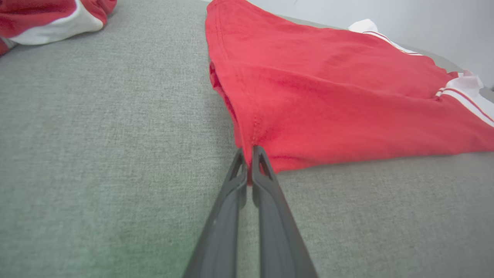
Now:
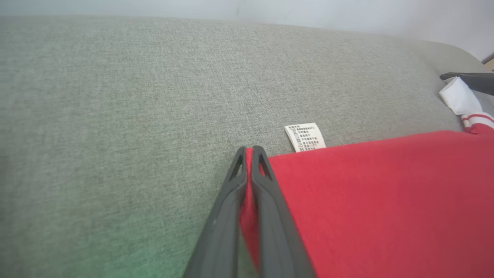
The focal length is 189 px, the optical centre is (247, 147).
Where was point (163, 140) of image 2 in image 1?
[182, 12]
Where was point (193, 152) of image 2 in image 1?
[193, 17]
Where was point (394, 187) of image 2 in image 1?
[296, 43]
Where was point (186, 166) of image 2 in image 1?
[189, 18]
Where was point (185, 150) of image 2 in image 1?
[190, 16]
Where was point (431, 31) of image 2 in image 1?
[420, 45]
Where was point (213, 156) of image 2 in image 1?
[202, 19]
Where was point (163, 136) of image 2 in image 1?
[183, 12]
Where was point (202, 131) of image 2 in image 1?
[200, 14]
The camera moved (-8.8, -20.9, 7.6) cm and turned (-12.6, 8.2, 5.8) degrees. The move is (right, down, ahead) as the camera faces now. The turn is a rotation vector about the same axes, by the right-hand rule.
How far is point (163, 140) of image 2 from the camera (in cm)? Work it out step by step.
Match in image 1: (182, 12)
Lens distortion: small
Without the rotation = (182, 12) rotated by (12.6, -8.2, -5.8) degrees = (110, -68)
Disparity in y = -68 - 140 = -208 px
Pixels from centre = -68 - 147 = -215 px
Depth = (focal length × move down - pixels from centre × move ahead) / disparity = (189 × (-20.9) - (-215) × 7.6) / (-208) = (-3950.1 - (-1634)) / (-208) = -2316.1 / (-208) = 11.1 cm
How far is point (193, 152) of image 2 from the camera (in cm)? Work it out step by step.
Match in image 1: (193, 17)
Lens distortion: small
Without the rotation = (193, 17) rotated by (12.6, -8.2, -5.8) degrees = (127, -59)
Disparity in y = -59 - 152 = -211 px
Pixels from centre = -59 - 147 = -206 px
Depth = (focal length × move down - pixels from centre × move ahead) / disparity = (189 × (-20.9) - (-206) × 7.6) / (-211) = (-3950.1 - (-1565.6)) / (-211) = -2384.5 / (-211) = 11.3 cm
